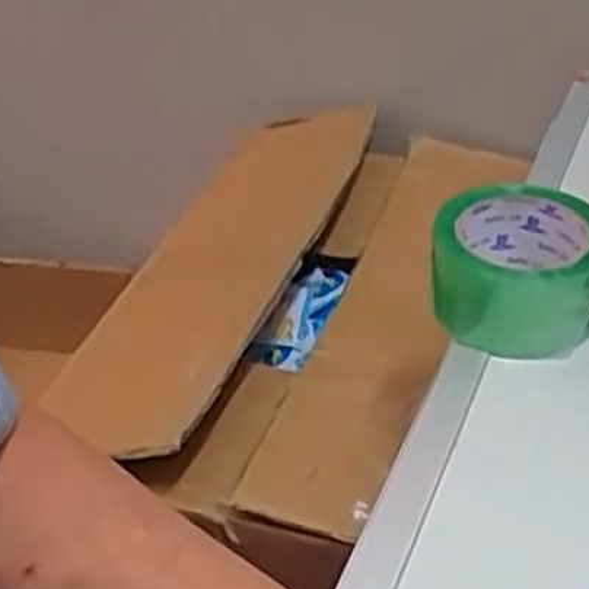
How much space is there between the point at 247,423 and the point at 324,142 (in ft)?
1.21

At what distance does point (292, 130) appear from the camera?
1.07 m

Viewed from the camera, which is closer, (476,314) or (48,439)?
(48,439)

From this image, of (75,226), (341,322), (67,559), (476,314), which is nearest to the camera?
(67,559)

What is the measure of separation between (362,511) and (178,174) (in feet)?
2.03

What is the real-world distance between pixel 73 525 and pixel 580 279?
311 mm

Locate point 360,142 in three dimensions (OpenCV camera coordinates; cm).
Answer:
(6.9, -15.6, 102.8)

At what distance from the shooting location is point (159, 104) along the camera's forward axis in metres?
1.14

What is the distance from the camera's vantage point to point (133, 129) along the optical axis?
1.17 m

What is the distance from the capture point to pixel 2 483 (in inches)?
14.50

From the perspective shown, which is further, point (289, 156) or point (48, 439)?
point (289, 156)

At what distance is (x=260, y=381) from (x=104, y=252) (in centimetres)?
51.7

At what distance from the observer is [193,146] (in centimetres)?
114.3

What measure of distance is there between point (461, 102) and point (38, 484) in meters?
0.79

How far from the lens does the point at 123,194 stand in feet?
3.96

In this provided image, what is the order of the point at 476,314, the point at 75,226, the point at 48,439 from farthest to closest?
the point at 75,226 > the point at 476,314 > the point at 48,439

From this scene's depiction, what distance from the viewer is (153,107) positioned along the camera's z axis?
1.15m

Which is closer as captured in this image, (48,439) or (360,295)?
(48,439)

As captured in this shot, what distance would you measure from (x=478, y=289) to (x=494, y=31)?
0.47m

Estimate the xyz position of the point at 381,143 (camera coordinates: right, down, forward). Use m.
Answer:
(0.089, -0.152, 1.014)

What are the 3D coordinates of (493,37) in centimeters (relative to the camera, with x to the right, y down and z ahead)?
(19.1, -24.5, 95.7)

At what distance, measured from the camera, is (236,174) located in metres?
1.12

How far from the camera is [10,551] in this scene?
356 mm
